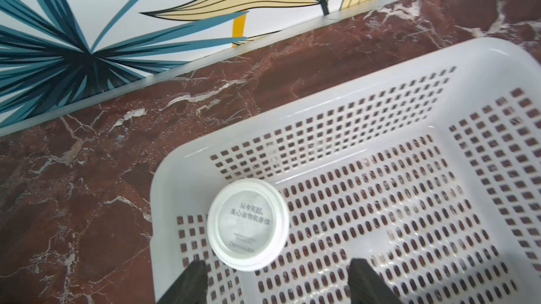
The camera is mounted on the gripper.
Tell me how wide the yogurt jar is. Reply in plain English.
The yogurt jar measures 69 millimeters across.

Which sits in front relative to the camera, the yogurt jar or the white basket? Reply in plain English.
Of the yogurt jar and the white basket, the camera is closer to the yogurt jar.

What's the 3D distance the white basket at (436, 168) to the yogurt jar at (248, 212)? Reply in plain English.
Measured in 3D, the distance from the white basket at (436, 168) to the yogurt jar at (248, 212) is 229 millimeters.

